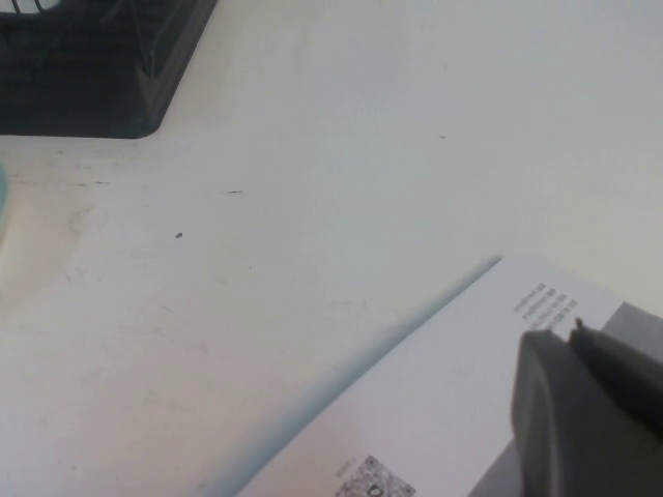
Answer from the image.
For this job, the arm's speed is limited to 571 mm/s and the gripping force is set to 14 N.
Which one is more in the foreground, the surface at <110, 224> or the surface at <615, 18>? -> The surface at <110, 224>.
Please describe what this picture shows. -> The picture shows a pale, scuffed work surface with a white printed sheet at the lower right, part of a black object at the upper left, a sliver of a light blue-green object at the left edge, and a dark gripper at the lower right.
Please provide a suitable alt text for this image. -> A robot's wrist camera view of a marked, pale tabletop with a few items around its edges.
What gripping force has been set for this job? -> The gripping force has been set to 14 N.
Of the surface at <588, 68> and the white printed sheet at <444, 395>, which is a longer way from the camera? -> The surface at <588, 68>.
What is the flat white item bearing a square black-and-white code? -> A printed sheet
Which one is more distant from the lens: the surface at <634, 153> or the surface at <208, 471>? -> The surface at <634, 153>.
